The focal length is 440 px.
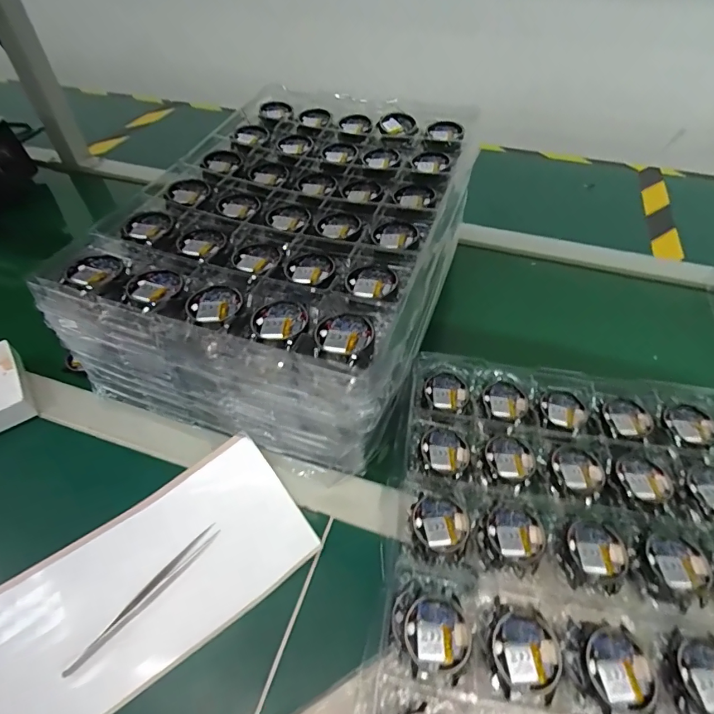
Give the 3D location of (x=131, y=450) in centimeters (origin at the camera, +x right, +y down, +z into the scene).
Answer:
(-21.5, 9.0, 41.6)

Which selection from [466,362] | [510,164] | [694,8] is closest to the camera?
[466,362]

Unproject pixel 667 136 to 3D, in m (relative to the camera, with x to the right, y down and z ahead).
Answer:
(1.021, -0.724, 1.436)

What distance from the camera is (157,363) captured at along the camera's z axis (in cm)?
36.2

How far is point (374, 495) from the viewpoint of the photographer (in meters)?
0.379

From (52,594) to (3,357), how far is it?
0.270 m

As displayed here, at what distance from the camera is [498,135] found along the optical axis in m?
1.591

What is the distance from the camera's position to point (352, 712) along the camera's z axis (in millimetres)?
284

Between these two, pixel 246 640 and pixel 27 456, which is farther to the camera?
pixel 27 456

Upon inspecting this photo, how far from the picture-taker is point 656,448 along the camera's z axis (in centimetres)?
39.7

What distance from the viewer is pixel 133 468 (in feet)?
1.311

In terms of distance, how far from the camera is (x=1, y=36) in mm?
604

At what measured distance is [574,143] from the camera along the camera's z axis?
5.284 ft

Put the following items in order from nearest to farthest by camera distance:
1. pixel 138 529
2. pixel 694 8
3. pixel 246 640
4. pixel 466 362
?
1. pixel 246 640
2. pixel 138 529
3. pixel 466 362
4. pixel 694 8

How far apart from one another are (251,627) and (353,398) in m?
0.191

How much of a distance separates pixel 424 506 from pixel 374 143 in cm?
41.5

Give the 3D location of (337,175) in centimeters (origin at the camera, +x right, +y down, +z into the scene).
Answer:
(-2.2, -19.9, 48.0)

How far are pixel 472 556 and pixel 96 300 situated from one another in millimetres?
350

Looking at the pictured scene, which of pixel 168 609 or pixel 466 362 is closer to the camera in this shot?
pixel 168 609

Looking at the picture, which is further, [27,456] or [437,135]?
[437,135]

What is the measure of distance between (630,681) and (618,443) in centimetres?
19.0

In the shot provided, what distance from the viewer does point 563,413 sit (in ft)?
1.382

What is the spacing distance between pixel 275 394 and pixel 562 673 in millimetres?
262
